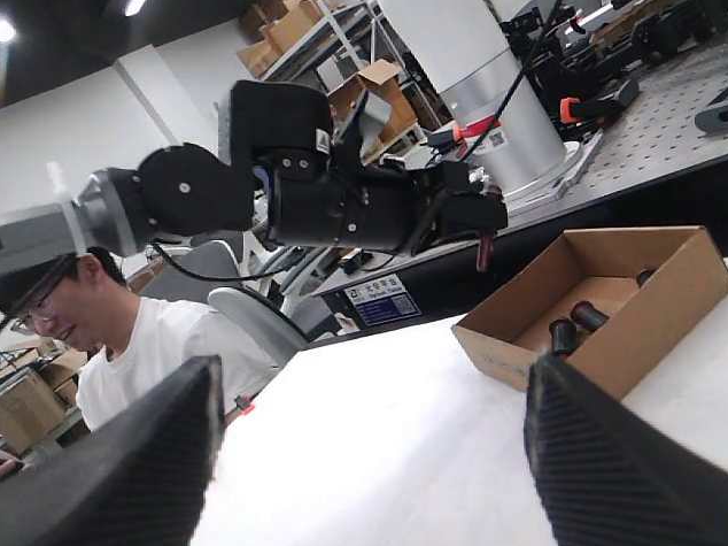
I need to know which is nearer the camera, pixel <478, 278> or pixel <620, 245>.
Pixel <620, 245>.
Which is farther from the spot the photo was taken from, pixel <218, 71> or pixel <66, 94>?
Pixel <218, 71>.
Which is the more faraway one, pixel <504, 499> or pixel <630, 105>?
Pixel <630, 105>.
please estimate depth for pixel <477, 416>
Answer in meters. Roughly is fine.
Approx. 0.44 m.
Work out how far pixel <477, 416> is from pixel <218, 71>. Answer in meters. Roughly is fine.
Approx. 4.74 m.
